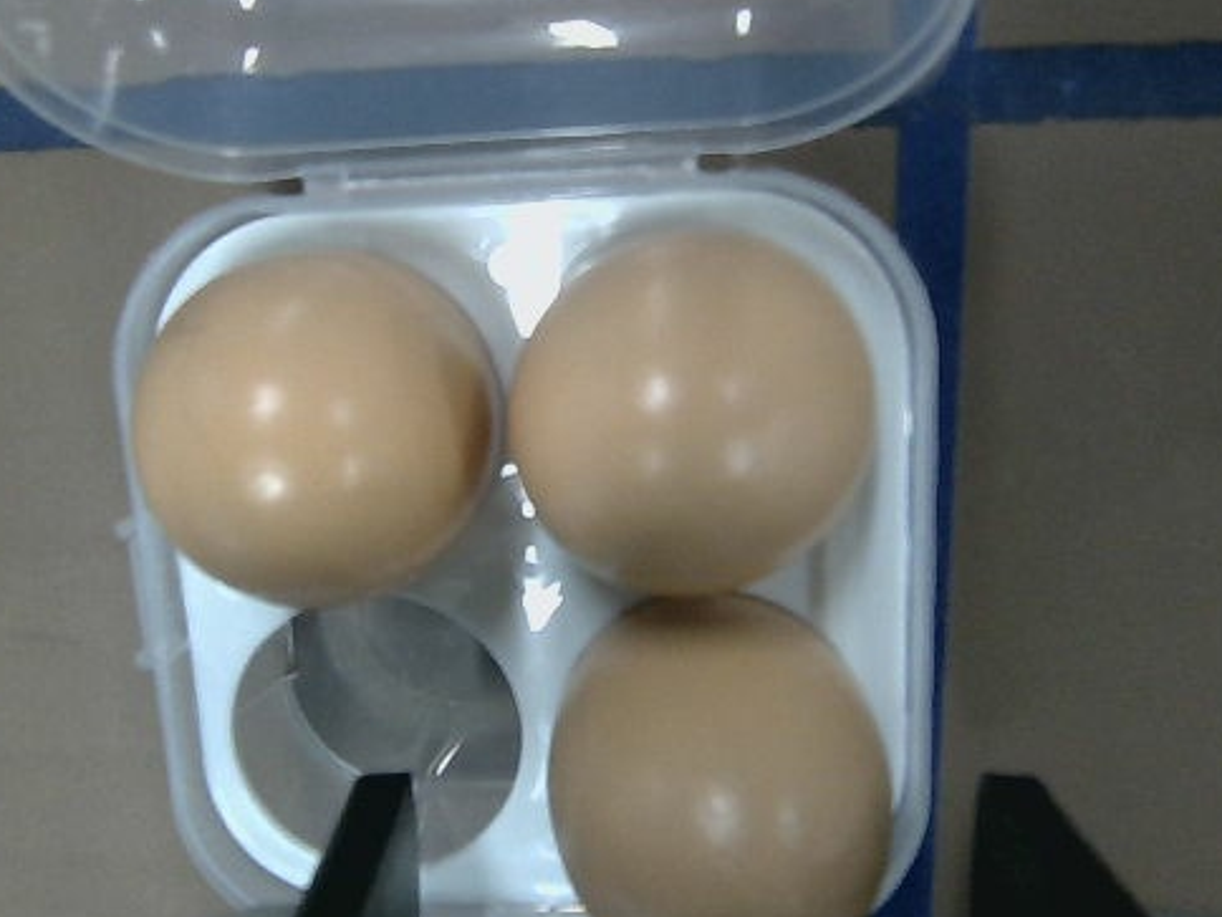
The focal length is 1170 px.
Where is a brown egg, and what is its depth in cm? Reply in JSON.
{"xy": [718, 784], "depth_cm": 12.9}
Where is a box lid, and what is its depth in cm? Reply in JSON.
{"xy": [220, 8], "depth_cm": 17.4}
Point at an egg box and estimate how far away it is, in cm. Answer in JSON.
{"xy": [496, 41], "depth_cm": 17.0}
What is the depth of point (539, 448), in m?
0.126
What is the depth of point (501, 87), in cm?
17.1
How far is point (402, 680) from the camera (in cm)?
17.3
